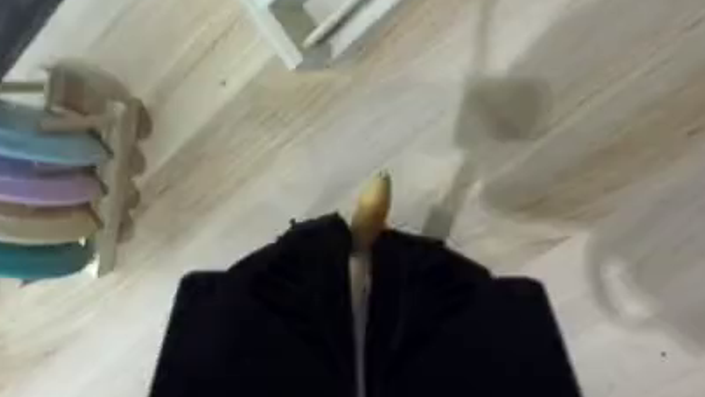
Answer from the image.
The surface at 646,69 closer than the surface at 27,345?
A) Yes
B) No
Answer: A
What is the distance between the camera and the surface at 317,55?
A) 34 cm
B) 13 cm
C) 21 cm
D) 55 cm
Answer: A
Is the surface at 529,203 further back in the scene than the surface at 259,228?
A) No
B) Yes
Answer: A
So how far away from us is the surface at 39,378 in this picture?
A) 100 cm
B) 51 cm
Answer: B
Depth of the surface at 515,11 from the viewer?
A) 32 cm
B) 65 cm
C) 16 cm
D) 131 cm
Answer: A
